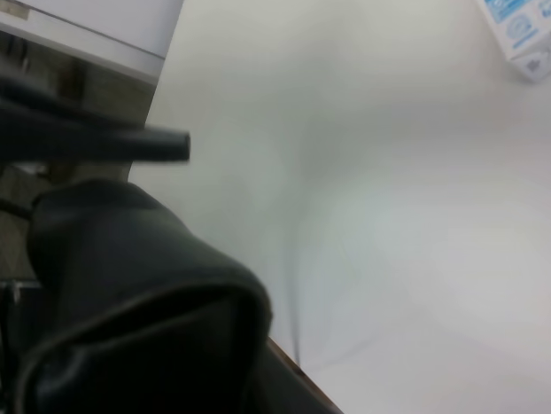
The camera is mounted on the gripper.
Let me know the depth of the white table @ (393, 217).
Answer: 37.9 cm
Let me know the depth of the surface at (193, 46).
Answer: 67.6 cm
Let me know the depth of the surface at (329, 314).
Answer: 41.6 cm
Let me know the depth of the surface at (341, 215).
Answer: 42.3 cm
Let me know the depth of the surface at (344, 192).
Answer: 42.4 cm
